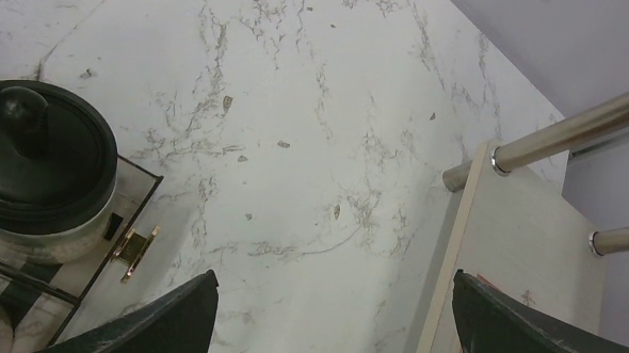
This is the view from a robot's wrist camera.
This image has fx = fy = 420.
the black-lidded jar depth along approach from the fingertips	56mm.
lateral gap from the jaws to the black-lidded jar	114mm left.
